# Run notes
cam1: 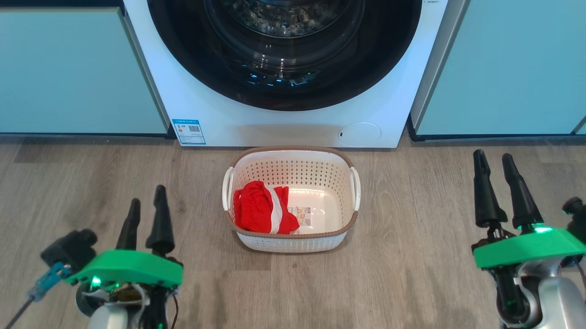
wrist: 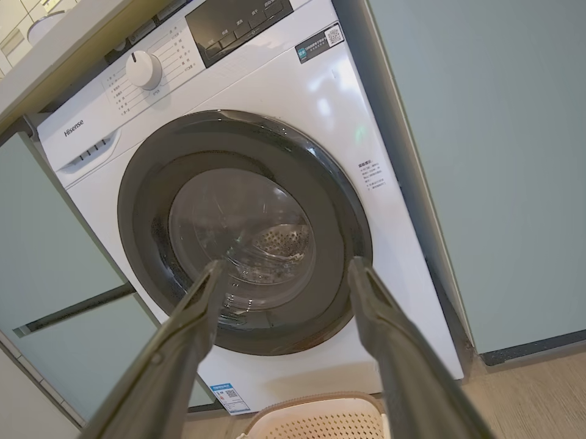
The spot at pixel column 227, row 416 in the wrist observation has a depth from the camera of 32.6 in.
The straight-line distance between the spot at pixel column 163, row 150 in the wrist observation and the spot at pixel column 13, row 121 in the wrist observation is 15.0 in.
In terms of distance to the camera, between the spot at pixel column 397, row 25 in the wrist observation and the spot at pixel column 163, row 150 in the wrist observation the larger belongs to the spot at pixel column 163, row 150 in the wrist observation.
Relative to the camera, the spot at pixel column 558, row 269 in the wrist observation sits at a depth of 19.4 in.
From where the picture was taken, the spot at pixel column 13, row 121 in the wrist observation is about 22.4 in away.
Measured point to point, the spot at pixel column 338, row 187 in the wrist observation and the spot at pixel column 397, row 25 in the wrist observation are 9.1 in apart.
